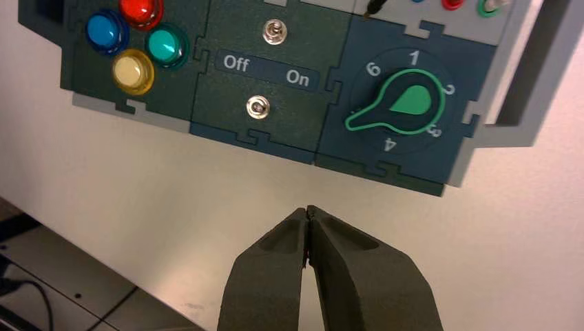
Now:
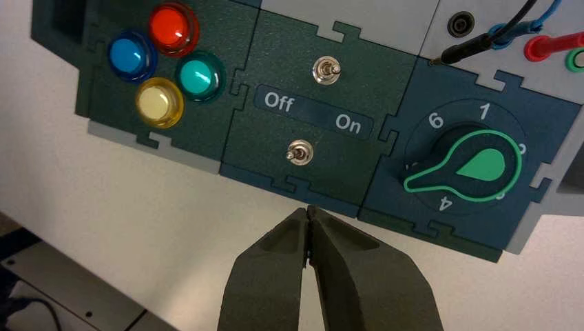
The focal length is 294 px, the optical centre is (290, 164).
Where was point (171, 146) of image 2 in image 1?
[146, 111]
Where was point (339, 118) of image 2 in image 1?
[289, 74]
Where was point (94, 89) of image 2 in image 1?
[75, 64]
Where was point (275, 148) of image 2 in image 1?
[236, 105]
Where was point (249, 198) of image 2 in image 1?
[226, 166]
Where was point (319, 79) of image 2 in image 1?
[269, 40]
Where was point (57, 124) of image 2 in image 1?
[48, 110]
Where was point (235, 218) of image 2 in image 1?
[214, 187]
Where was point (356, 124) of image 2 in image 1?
[304, 78]
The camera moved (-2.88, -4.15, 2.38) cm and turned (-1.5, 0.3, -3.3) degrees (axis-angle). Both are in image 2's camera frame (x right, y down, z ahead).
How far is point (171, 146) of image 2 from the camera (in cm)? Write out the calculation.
Same point in image 1: (146, 111)
Lens distortion: small
Without the rotation = (146, 111) rotated by (1.5, -0.3, 3.3) degrees = (147, 95)
Disparity in y = 95 - 146 = -51 px
Pixels from centre = 95 - 164 = -69 px
Depth = (focal length * move down - pixels from centre * move ahead) / disparity = (294 * (-4.15) - (-69) * 2.38) / (-51) = (-1220.1 - (-164.22)) / (-51) = -1055.88 / (-51) = 20.7 cm
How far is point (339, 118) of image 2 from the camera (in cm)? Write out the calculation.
Same point in image 1: (289, 74)
Lens distortion: small
Without the rotation = (289, 74) rotated by (1.5, -0.3, 3.3) degrees = (293, 66)
Disparity in y = 66 - 118 = -52 px
Pixels from centre = 66 - 164 = -98 px
Depth = (focal length * move down - pixels from centre * move ahead) / disparity = (294 * (-4.15) - (-98) * 2.38) / (-52) = (-1220.1 - (-233.24)) / (-52) = -986.86 / (-52) = 19.0 cm
